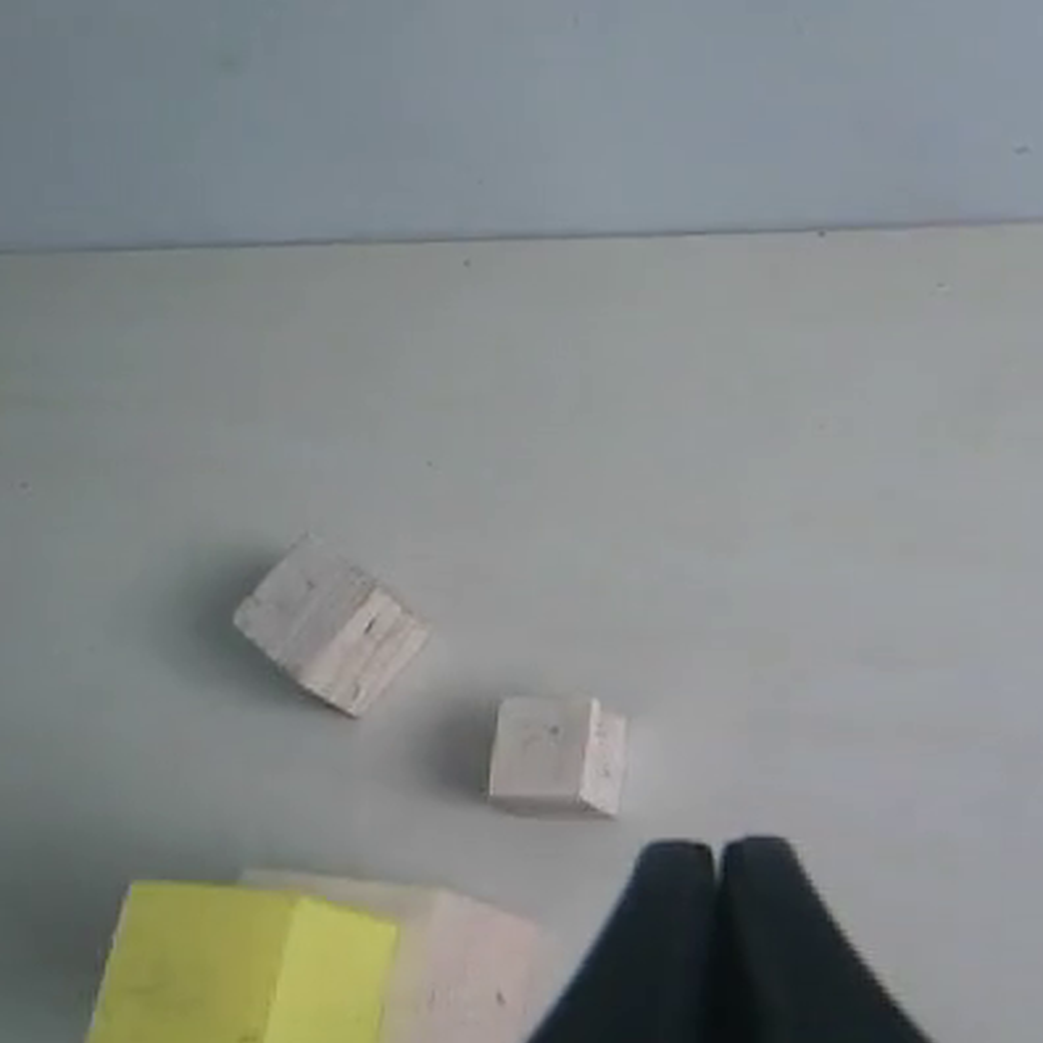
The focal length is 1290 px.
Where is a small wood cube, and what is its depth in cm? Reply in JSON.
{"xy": [341, 633], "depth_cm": 52.7}
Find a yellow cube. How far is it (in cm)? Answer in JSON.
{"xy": [240, 996], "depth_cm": 37.0}
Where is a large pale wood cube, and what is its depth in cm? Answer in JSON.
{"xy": [456, 1002], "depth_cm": 44.1}
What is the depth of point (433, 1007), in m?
0.427
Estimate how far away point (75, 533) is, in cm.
66.4
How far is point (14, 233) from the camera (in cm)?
74.1
